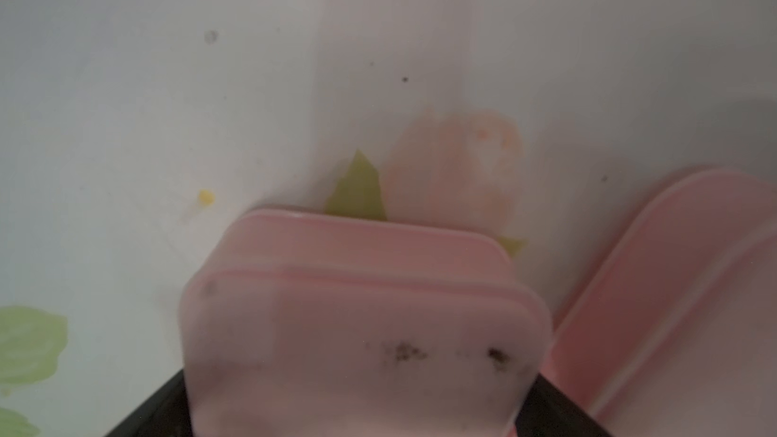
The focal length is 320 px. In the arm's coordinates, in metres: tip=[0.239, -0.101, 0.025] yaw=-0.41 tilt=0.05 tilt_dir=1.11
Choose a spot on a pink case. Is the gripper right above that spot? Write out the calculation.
Pink case: pixel (683, 354)
Going straight down, the gripper lands at: (357, 341)
Offset right in the image ~ 0.073 m
Offset up in the image ~ 0.025 m, ignoring height (the point only appears below the landing spot because of the viewpoint)
Image right, in the arm's axes = (cos(yaw), sin(yaw)) = (cos(-0.41), sin(-0.41)) = (0.917, -0.399)
Image up, in the arm's axes = (-sin(yaw), cos(yaw)) = (0.399, 0.917)
Move = offset right * image right + offset up * image up = 0.073 * (0.917, -0.399) + 0.025 * (0.399, 0.917) = (0.077, -0.006) m
Goal = tip + move = (0.239, -0.101) + (0.077, -0.006) = (0.316, -0.107) m
Length of the move = sqrt(0.077**2 + (-0.006)**2) = 0.077 m
Lined up (within 0.02 m)? 0.077 >= 0.02, so no
